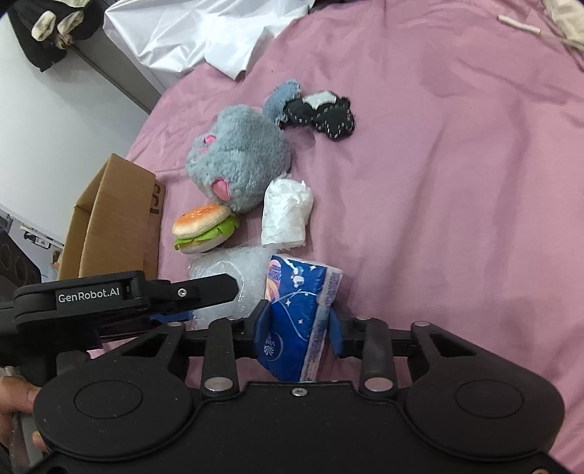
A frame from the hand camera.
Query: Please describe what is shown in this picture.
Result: A black gripper with blue tips is positioned around a patterned packet on a pink cloth, with a grey plush toy, a burger-shaped item, a crumpled white item and a cardboard box nearby.
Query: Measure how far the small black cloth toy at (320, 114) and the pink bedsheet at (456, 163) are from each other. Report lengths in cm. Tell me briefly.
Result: Looks like 11.2 centimeters.
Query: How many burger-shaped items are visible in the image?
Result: One burger-shaped item
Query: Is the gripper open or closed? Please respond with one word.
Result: Open
